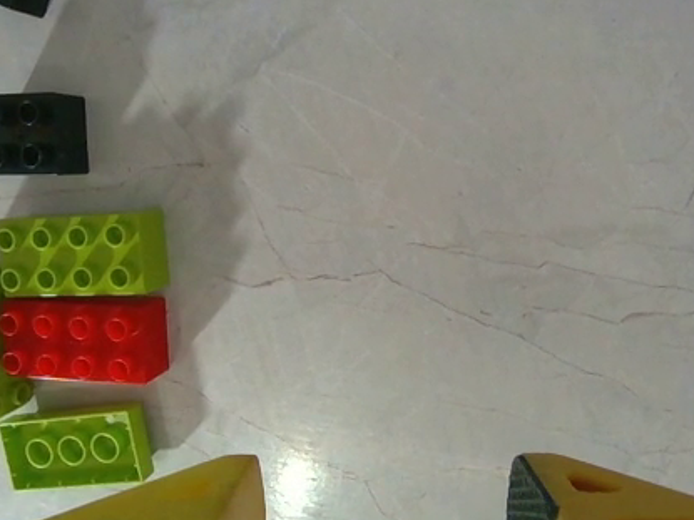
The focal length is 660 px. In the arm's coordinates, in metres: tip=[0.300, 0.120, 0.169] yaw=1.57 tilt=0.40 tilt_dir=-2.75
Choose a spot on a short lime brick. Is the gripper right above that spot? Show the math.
Short lime brick: at (101, 445)
Spot straight below the gripper: (453, 298)
Gap right in the image ≈ -0.147 m
Gap up in the image ≈ -0.064 m
Image right, in the arm's axes = (cos(yaw), sin(yaw)) = (cos(1.57), sin(1.57)) = (0.001, 1.000)
Image up, in the arm's axes = (-sin(yaw), cos(yaw)) = (-1.000, 0.001)
Move = gap right × image right + gap up × image up = -0.147 × (0.001, 1.000) + (-0.064) × (-1.000, 0.001) = (0.064, -0.147) m
New position = tip + move = (0.300, 0.120) + (0.064, -0.147) = (0.364, -0.027) m
Length of the move = √(0.064² + (-0.147)²) = 0.160 m
Lined up (within 0.02 m)? 0.160 ≥ 0.02, so no
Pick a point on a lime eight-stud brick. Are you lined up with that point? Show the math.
Lime eight-stud brick: at (111, 253)
Spot straight below the gripper: (453, 298)
Gap right in the image ≈ -0.129 m
Gap up in the image ≈ 0.019 m
Image right, in the arm's axes = (cos(yaw), sin(yaw)) = (cos(1.57), sin(1.57)) = (0.001, 1.000)
Image up, in the arm's axes = (-sin(yaw), cos(yaw)) = (-1.000, 0.001)
Move = gap right × image right + gap up × image up = -0.129 × (0.001, 1.000) + 0.019 × (-1.000, 0.001) = (-0.019, -0.129) m
New position = tip + move = (0.300, 0.120) + (-0.019, -0.129) = (0.281, -0.009) m
Length of the move = √((-0.019)² + (-0.129)²) = 0.130 m
Lined up (within 0.02 m)? 0.130 ≥ 0.02, so no
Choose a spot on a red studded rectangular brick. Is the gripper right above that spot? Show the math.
Red studded rectangular brick: at (92, 340)
Spot straight below the gripper: (453, 298)
Gap right in the image ≈ -0.140 m
Gap up in the image ≈ -0.015 m
Image right, in the arm's axes = (cos(yaw), sin(yaw)) = (cos(1.57), sin(1.57)) = (0.001, 1.000)
Image up, in the arm's axes = (-sin(yaw), cos(yaw)) = (-1.000, 0.001)
Move = gap right × image right + gap up × image up = -0.140 × (0.001, 1.000) + (-0.015) × (-1.000, 0.001) = (0.015, -0.140) m
New position = tip + move = (0.300, 0.120) + (0.015, -0.140) = (0.315, -0.020) m
Length of the move = √(0.015² + (-0.140)²) = 0.141 m
Lined up (within 0.02 m)? 0.141 ≥ 0.02, so no
